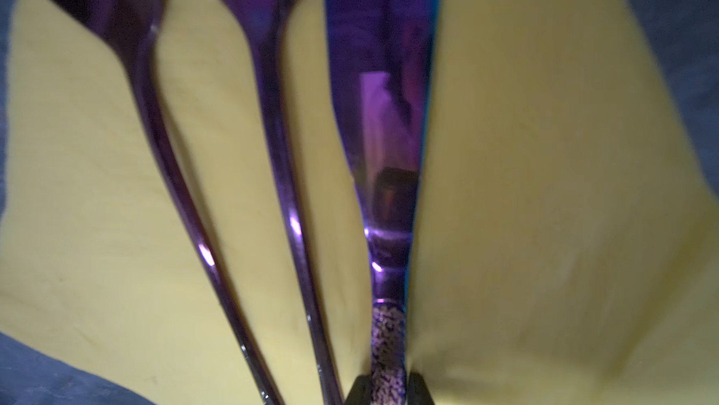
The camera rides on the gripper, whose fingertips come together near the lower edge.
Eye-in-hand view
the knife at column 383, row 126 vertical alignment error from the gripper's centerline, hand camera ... 8.1 cm up
